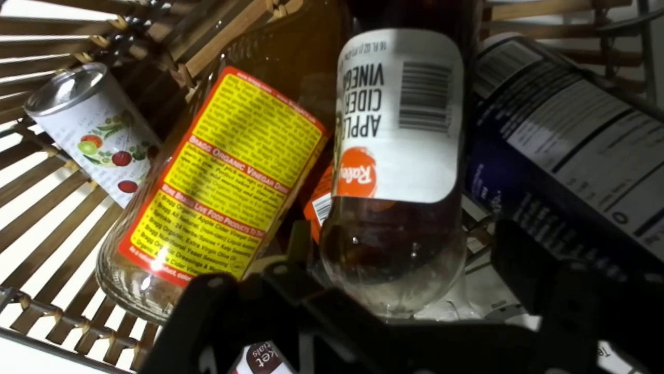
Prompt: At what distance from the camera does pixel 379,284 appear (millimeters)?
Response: Roughly 142 mm.

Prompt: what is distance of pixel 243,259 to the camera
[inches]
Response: Roughly 6.9 in.

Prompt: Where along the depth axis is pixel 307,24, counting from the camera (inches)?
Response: Roughly 7.2 in.

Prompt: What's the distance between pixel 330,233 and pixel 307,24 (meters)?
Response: Roughly 0.103 m.

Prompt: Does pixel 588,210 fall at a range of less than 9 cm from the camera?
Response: No.

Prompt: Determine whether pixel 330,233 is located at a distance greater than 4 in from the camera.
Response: Yes.

